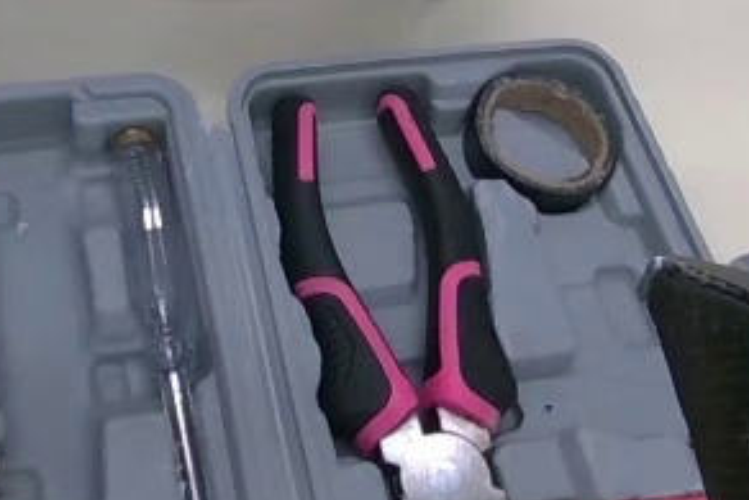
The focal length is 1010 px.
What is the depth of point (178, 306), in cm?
25.0
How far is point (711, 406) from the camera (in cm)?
8.9
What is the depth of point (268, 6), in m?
0.32
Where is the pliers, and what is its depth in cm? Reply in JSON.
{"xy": [429, 434], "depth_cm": 23.6}
